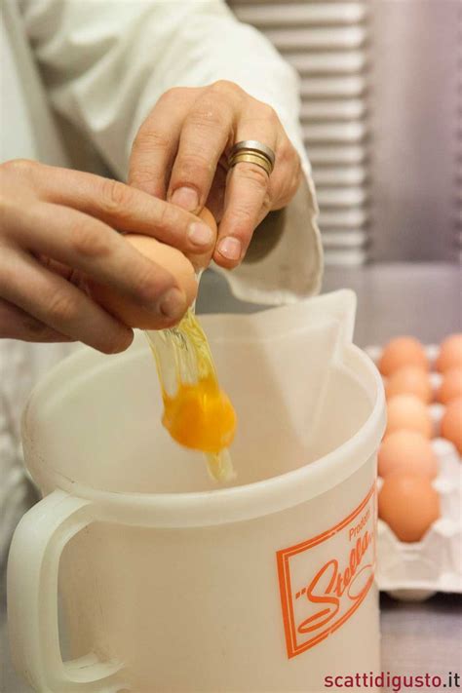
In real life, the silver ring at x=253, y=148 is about 0.020 meters long.
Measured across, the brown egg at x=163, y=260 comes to 0.037 meters.
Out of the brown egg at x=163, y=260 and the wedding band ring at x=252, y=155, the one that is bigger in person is the brown egg.
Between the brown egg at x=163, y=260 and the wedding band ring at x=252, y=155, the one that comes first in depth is the brown egg.
